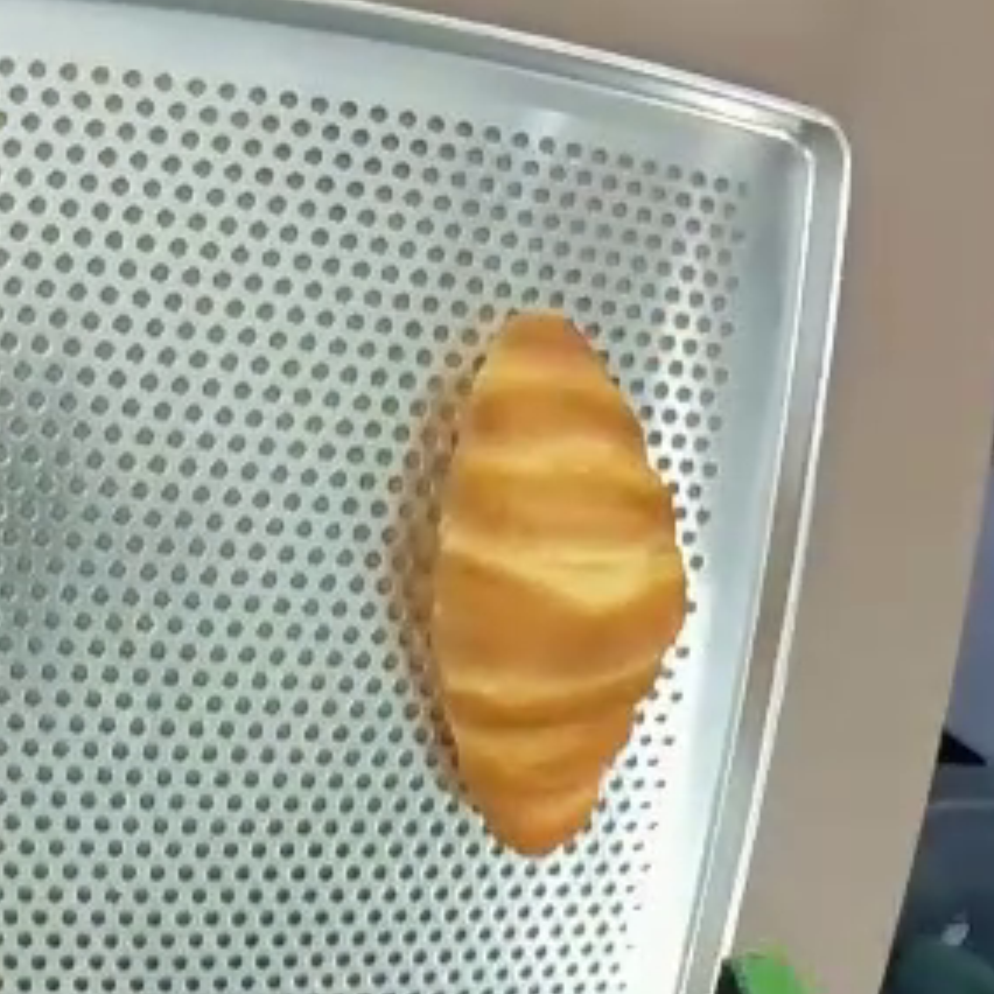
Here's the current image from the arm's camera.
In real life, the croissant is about 142 millimetres long.
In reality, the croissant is 65 millimetres wide.
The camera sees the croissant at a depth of 307 millimetres.
